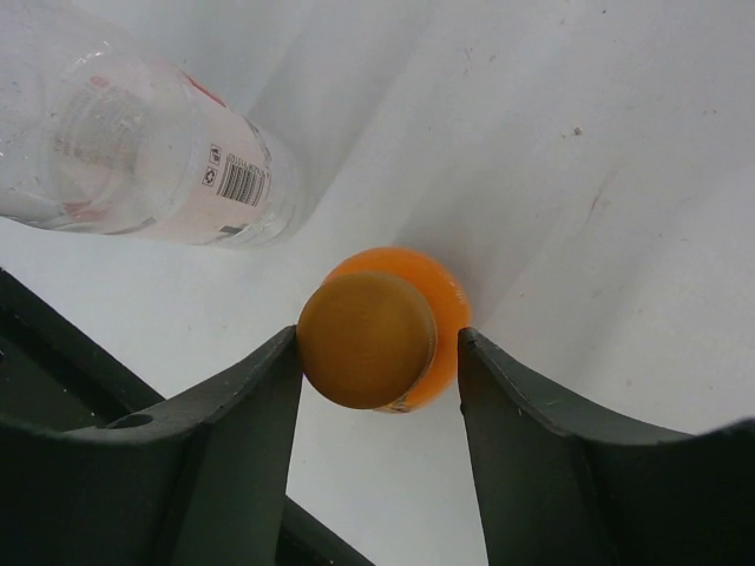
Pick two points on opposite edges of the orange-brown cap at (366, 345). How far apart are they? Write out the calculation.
True size ≈ 4.0 cm
Edge pixels: (366, 272), (366, 408)
Size in the image = 408 - 272 = 136 px
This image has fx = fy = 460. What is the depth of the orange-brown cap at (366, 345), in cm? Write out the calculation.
Depth = focal length × true size / size in the image = 460 × 4.0 / 136 = 13.5 cm
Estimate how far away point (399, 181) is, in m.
0.25
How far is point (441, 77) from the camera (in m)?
0.25
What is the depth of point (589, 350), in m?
0.23
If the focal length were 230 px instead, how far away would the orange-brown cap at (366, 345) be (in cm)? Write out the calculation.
Depth = focal length × true size / size in the image = 230 × 4.0 / 136 = 6.8 cm
